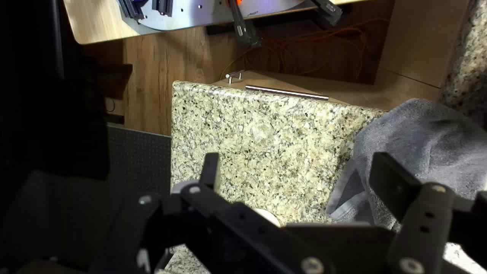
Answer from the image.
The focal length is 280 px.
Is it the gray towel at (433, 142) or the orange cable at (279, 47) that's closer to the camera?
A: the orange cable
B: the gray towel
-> B: the gray towel
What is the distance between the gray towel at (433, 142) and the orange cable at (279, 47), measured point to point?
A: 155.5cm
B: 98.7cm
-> B: 98.7cm
